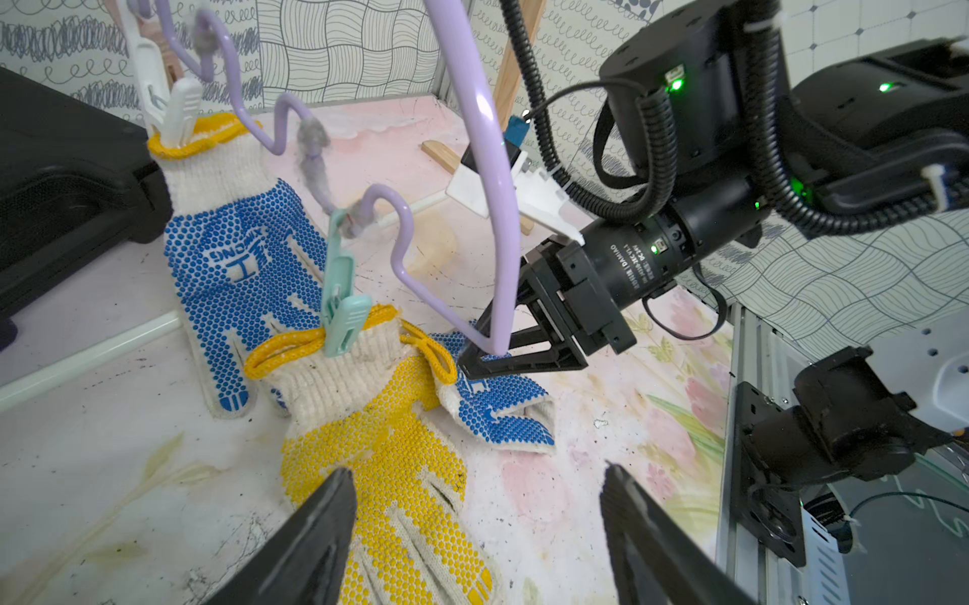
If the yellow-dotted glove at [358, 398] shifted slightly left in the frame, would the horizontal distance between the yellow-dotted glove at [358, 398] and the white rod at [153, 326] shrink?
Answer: Yes
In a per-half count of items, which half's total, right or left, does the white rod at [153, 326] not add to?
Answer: Right
